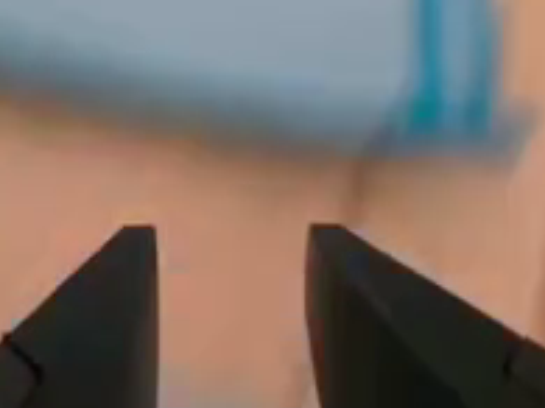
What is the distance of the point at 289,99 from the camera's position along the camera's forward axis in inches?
8.37

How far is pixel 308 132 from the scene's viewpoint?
21.1 cm

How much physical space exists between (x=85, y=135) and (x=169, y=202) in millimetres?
24

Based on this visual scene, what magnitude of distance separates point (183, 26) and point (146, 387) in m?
0.140

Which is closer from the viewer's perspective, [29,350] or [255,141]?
[29,350]

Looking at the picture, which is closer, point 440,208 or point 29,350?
point 29,350

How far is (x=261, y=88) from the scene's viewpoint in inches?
8.35

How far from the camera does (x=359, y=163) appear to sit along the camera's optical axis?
8.30 inches

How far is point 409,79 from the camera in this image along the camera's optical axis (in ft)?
0.727

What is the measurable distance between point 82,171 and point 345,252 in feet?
0.356

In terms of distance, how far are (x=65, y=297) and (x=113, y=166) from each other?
116 mm

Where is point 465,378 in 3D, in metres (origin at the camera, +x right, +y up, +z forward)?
(0.014, -0.013, 0.072)

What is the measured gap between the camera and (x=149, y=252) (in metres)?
0.096

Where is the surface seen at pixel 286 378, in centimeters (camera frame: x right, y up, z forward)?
(0.2, -3.5, 19.0)

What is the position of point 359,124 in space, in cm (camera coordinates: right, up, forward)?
(1.9, 1.9, 21.4)

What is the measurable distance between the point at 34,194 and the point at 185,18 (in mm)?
57

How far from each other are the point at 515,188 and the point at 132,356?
159mm

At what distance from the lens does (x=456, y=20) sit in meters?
0.231

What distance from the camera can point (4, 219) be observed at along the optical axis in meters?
0.187

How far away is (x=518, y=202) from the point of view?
0.217 m
